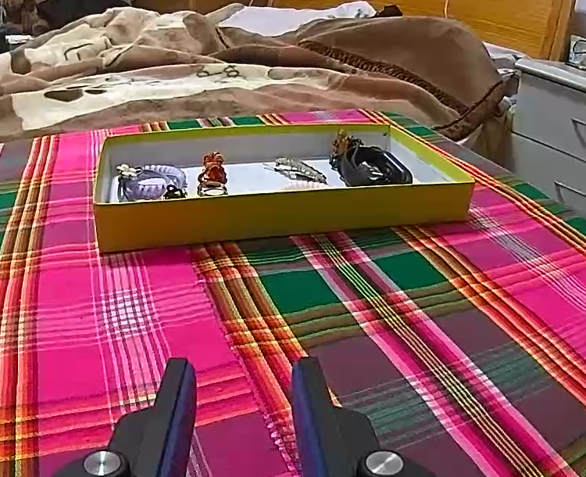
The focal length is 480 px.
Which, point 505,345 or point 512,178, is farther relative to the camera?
point 512,178

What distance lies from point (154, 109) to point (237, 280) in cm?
60.6

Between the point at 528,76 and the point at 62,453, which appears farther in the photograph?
the point at 528,76

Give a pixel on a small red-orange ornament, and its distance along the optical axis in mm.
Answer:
(212, 170), 388 mm

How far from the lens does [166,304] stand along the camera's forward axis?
0.824 ft

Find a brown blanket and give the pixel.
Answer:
(96, 84)

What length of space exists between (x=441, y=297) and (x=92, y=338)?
0.197 m

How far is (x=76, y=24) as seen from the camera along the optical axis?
4.484 ft

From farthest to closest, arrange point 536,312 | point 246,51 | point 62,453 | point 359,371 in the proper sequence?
point 246,51 > point 536,312 > point 359,371 > point 62,453

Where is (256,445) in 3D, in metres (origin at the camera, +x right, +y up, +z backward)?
(-0.013, -0.082, -0.177)

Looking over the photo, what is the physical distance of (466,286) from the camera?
0.943ft

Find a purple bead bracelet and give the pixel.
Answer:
(149, 179)

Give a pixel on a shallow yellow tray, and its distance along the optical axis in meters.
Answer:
(284, 217), 0.317 meters

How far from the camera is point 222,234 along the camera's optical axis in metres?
0.310

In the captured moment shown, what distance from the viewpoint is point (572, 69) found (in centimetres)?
94.7

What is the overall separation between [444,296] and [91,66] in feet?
3.687

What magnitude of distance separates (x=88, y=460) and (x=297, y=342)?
0.166 metres

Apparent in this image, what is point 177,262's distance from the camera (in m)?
0.289

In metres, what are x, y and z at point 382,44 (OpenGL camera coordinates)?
(0.222, 0.465, -1.076)

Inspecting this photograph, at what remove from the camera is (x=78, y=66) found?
1.089m

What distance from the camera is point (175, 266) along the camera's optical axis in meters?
0.284
